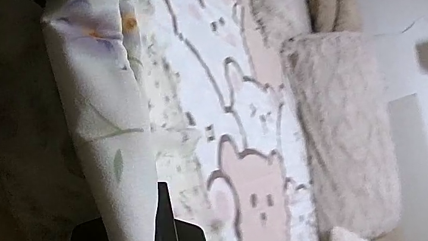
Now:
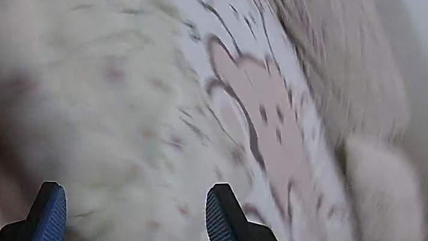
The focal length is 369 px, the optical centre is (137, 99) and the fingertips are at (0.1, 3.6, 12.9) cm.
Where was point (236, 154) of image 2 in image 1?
[214, 225]
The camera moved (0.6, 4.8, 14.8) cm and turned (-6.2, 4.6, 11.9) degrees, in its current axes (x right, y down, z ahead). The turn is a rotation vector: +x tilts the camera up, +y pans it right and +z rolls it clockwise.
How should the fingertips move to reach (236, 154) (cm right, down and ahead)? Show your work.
Match in image 1: (214, 225)
Lens distortion: too large to triangulate
Estimated depth ≈ 34.1 cm
Right of the camera ≈ 9.4 cm
Down from the camera ≈ 5.3 cm
Offset = (right, down, depth) − fingertips = (9.4, 5.3, 34.1) − (0.1, 3.6, 12.9) = (9.3, 1.7, 21.2) cm
Would closing now pinch that exact spot? no
